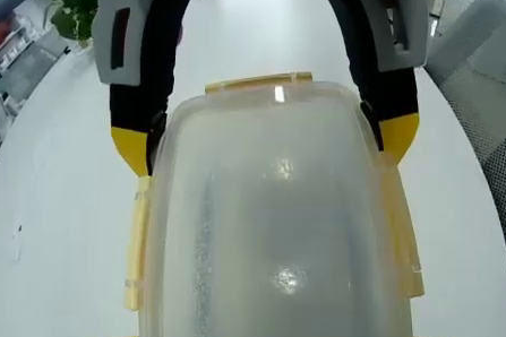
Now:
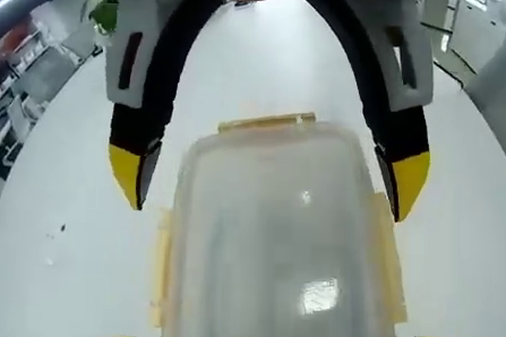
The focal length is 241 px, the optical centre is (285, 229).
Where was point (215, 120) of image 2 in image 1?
hidden
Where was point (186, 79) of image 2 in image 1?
hidden
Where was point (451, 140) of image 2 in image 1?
hidden
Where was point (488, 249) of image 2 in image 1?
[417, 246]
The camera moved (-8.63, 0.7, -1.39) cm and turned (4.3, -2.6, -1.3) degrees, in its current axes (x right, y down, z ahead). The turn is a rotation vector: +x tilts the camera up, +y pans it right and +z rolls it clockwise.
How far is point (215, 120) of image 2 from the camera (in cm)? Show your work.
Match in image 1: hidden, so can't triangulate
Depth by eye ≈ 24.7 cm
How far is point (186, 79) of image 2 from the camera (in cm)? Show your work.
Match in image 1: hidden, so can't triangulate
Depth by eye ≈ 29.9 cm
